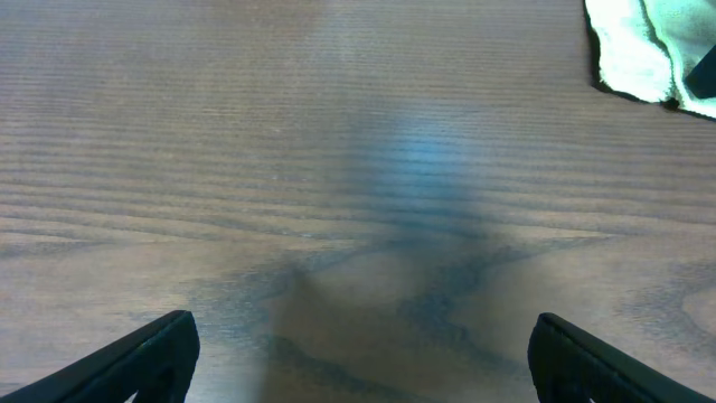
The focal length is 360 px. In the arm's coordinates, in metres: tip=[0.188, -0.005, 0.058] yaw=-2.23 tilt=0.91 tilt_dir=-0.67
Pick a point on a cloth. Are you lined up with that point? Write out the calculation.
Cloth: pixel (655, 33)
Going straight down, the gripper lands at: (354, 349)
Offset right in the image ≈ 0.201 m
Offset up in the image ≈ 0.203 m
Image right, in the arm's axes = (cos(yaw), sin(yaw)) = (cos(-2.23), sin(-2.23)) = (-0.612, -0.790)
Image up, in the arm's axes = (-sin(yaw), cos(yaw)) = (0.790, -0.612)
Move = offset right × image right + offset up × image up = 0.201 × (-0.612, -0.790) + 0.203 × (0.790, -0.612) = (0.037, -0.283) m
New position = tip + move = (0.188, -0.005) + (0.037, -0.283) = (0.225, -0.288) m
Distance to move = √(0.037² + (-0.283)²) = 0.285 m
Lined up (within 0.02 m)? 0.285 ≥ 0.02, so no
